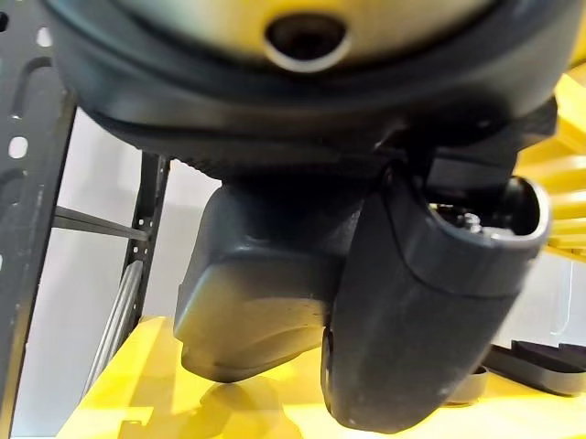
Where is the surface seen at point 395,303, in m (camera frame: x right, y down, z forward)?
(0.021, 0.016, 0.063)

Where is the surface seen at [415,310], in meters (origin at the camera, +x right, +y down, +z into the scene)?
(0.025, 0.018, 0.062)

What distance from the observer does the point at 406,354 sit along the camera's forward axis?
6.9 cm

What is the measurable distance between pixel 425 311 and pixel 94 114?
0.273 ft

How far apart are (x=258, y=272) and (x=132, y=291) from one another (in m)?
0.575

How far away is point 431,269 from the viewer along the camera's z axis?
0.187ft

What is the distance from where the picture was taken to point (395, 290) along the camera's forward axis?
0.062 m

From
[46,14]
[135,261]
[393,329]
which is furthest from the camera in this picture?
[135,261]

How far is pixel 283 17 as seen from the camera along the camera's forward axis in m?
0.044

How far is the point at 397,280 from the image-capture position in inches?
2.42

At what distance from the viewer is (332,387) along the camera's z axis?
90 millimetres

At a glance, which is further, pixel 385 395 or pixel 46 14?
pixel 385 395

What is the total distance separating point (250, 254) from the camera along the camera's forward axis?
0.082 m

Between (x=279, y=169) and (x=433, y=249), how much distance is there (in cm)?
4.2

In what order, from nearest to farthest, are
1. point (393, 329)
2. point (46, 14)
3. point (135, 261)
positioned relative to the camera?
point (46, 14)
point (393, 329)
point (135, 261)

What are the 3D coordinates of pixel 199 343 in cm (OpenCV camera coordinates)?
(-5.1, 5.5, 13.8)

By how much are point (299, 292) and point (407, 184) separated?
46mm

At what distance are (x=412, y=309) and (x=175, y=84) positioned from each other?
6.5cm

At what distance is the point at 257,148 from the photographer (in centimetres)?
6.2

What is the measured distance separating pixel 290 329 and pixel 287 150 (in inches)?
3.16

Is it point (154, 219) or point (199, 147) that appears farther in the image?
point (154, 219)

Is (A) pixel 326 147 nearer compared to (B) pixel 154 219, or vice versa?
(A) pixel 326 147

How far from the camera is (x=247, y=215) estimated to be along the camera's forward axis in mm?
86
